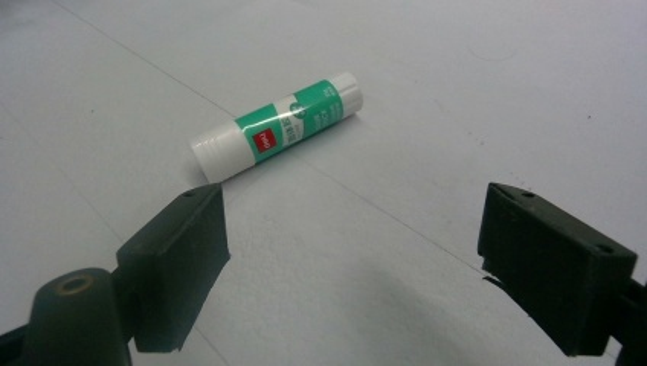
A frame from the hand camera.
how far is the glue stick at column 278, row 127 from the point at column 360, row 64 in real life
~97mm

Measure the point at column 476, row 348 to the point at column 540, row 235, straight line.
~75mm

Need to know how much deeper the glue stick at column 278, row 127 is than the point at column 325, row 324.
~38mm

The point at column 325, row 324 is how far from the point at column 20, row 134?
~227mm

